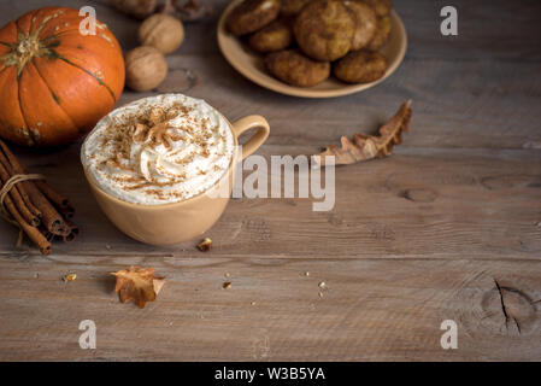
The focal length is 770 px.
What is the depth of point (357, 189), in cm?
60.2
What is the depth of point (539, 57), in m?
0.71
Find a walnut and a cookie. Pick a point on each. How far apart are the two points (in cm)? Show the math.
Walnut: pixel (145, 69), depth: about 64.0 cm
Cookie: pixel (297, 68), depth: about 63.9 cm
Gap across the image: about 12.7 cm
Depth gap = 64.0 - 63.9 = 0.1 cm
Total distance = sqrt(gap across the image^2 + depth gap^2) = sqrt(12.7^2 + 0.1^2) = 12.7 cm
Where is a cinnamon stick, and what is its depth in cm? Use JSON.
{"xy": [52, 194], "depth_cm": 56.3}
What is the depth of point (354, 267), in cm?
55.5
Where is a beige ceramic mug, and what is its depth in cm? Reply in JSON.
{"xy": [186, 210], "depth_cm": 50.6}
